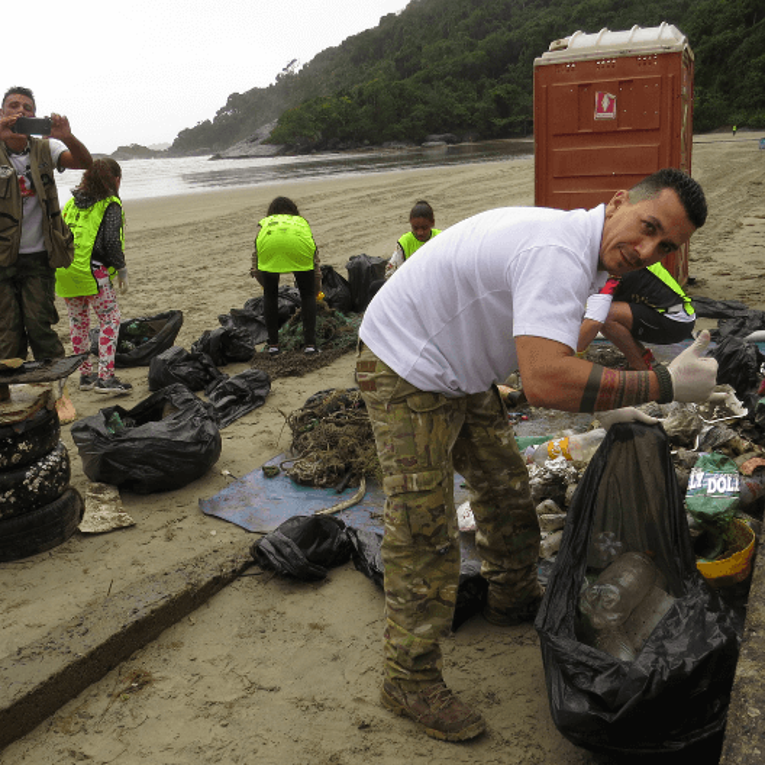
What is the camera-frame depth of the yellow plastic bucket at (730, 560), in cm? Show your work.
Edges: (754, 531), (708, 582)
True span across the view ≈ 23.2 cm
Span in pixels = √((754 - 708)² + (582 - 531)²) = 69 px
Focal length ≈ 760 px
Distance = focal length · true span / span in pixels = 760 · 23.2 / 69 = 255.5 cm
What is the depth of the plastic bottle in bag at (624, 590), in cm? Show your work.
Edges: (649, 557), (589, 624)
True span across the view ≈ 26.7 cm
Span in pixels = √((649 - 589)² + (624 - 557)²) = 90 px
Distance = focal length · true span / span in pixels = 760 · 26.7 / 90 = 225.5 cm
